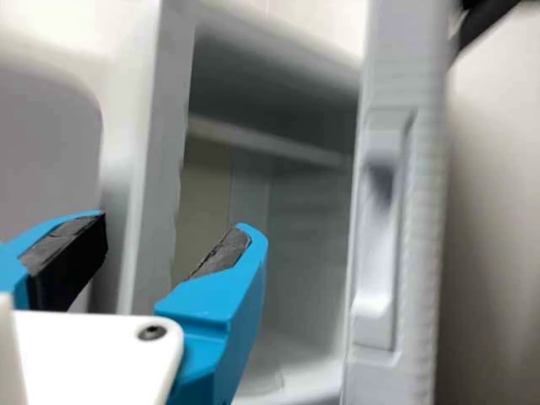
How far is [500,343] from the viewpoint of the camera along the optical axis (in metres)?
0.294

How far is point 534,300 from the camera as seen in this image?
0.287 metres

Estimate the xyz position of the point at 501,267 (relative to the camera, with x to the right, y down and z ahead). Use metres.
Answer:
(0.181, 0.051, 0.298)

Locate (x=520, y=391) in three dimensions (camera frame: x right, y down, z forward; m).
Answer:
(0.190, 0.144, 0.287)

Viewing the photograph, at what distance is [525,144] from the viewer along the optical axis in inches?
11.72

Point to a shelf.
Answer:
(254, 138)

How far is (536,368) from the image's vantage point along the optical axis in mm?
284

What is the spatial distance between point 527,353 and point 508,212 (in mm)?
108

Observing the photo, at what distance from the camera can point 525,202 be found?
0.295 meters

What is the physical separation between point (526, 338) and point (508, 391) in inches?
1.68

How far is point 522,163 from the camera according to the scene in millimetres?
297

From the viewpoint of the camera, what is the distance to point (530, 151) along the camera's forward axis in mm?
296

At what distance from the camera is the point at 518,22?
305mm
